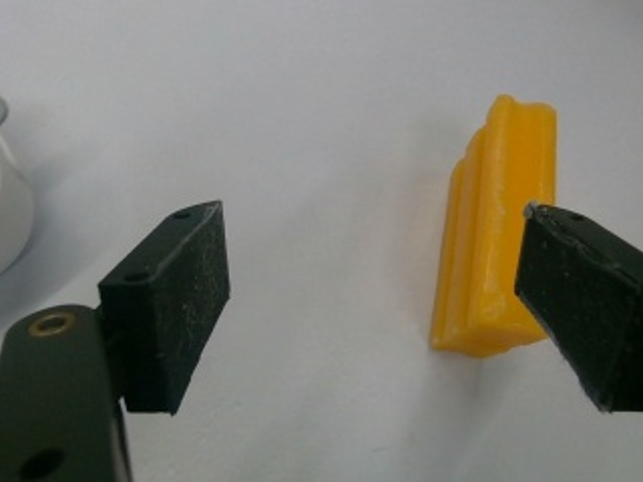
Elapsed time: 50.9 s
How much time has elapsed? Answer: 50.9 s
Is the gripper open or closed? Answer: Open
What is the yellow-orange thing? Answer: A ridged plastic-looking block
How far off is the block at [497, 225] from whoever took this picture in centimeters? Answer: 16.8 centimeters
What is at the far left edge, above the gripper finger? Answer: It is a partly visible, rounded white object with a grey knob-like tip.
